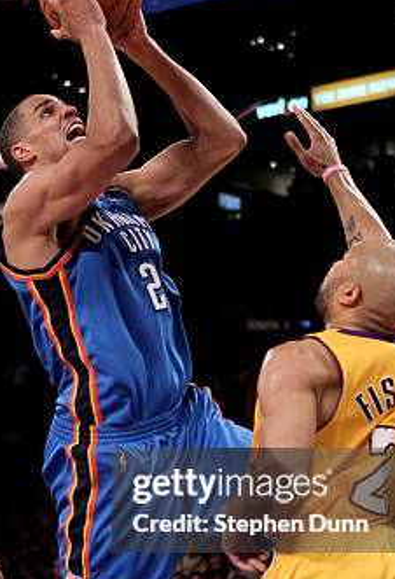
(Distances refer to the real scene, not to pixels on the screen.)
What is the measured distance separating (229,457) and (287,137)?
3.80 ft

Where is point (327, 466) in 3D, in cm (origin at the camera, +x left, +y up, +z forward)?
(-34, -46, 391)

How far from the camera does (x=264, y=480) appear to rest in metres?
3.79

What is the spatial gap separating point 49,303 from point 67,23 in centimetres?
86

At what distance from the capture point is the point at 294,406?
12.3ft

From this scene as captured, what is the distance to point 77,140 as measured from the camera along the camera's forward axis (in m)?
4.81

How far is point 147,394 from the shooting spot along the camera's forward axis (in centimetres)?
463

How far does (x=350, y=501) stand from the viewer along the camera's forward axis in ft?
12.9

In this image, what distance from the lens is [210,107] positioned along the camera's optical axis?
5199mm

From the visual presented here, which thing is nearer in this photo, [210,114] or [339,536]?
[339,536]

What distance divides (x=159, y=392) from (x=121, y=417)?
142 millimetres

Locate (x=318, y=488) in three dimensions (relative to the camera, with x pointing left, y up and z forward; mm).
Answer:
(-315, -516, 3889)

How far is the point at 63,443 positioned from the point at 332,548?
3.86ft

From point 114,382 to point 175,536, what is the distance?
0.52 m

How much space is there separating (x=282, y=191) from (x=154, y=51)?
67.0ft

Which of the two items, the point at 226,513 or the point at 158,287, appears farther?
the point at 158,287

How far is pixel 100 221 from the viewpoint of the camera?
15.6 ft

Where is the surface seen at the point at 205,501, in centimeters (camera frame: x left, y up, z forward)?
(-2, -66, 465)

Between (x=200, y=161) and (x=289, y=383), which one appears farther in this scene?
(x=200, y=161)

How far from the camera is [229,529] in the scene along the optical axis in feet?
12.6

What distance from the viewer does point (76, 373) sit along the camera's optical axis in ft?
15.3
